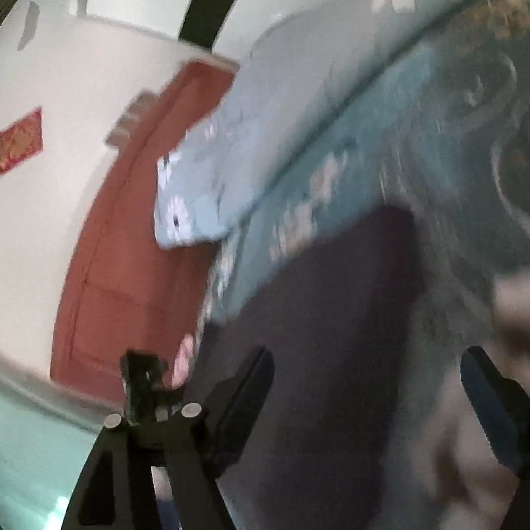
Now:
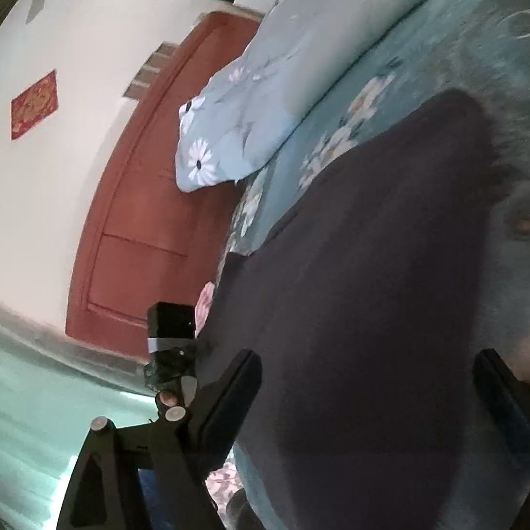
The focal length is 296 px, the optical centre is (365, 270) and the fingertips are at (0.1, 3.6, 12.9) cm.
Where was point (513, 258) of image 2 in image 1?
[427, 354]
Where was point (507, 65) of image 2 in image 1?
[440, 160]
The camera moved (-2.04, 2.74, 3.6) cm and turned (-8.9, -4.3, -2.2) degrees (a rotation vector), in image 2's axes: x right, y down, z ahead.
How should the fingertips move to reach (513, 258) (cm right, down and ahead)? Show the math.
In image 1: (427, 354)
Lens distortion: too large to triangulate
Estimated depth ≈ 11.5 cm
Right of the camera ≈ 6.3 cm
Down from the camera ≈ -0.5 cm
From the fingertips = (right, down, depth) − fingertips = (6.3, -0.5, 11.5) − (0.1, 3.6, 12.9) = (6.2, -4.1, -1.4) cm
Between the fingers? no
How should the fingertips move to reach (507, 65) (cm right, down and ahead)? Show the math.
In image 1: (440, 160)
Lens distortion: too large to triangulate
Estimated depth ≈ 13.6 cm
Right of the camera ≈ 8.9 cm
Down from the camera ≈ -12.9 cm
From the fingertips = (right, down, depth) − fingertips = (8.9, -12.9, 13.6) − (0.1, 3.6, 12.9) = (8.8, -16.5, 0.7) cm
Between the fingers? no
